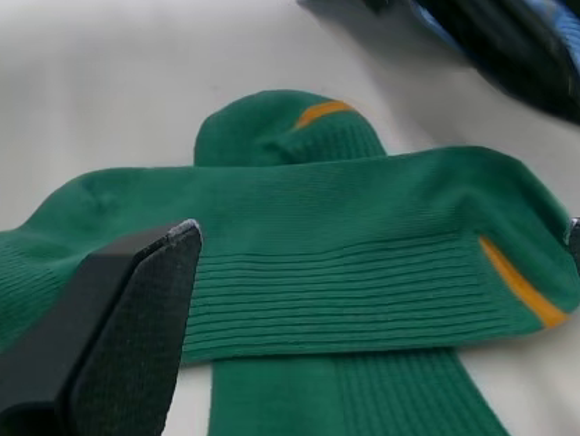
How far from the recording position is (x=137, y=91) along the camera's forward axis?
0.851 feet

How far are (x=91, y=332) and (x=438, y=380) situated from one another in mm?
124

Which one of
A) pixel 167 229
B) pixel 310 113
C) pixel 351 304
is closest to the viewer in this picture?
pixel 167 229

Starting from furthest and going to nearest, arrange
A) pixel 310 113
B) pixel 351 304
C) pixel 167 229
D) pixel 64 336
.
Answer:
1. pixel 310 113
2. pixel 351 304
3. pixel 167 229
4. pixel 64 336

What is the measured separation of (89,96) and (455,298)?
18.7 cm

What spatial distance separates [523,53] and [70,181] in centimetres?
17.5

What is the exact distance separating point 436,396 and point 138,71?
202 mm

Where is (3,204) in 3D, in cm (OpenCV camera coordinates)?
(-10.9, -0.6, 21.9)

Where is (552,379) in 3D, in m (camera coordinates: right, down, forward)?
(0.082, 0.050, 0.165)

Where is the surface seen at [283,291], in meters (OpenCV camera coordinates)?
(-0.002, 0.024, 0.184)

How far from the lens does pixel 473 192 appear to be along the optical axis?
200mm

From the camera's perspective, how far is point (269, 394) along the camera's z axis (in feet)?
0.54

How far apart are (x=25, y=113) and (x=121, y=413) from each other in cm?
21.7

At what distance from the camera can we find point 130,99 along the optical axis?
0.26 metres

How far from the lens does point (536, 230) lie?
0.641 feet

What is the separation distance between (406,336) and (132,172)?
0.12 meters

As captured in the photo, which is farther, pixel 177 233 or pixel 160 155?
pixel 160 155

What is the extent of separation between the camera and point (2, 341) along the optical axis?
175 mm

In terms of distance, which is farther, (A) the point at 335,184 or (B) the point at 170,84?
(B) the point at 170,84

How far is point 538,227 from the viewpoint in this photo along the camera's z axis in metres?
0.20

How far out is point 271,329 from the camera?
6.95 inches

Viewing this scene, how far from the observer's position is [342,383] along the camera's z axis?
165 millimetres
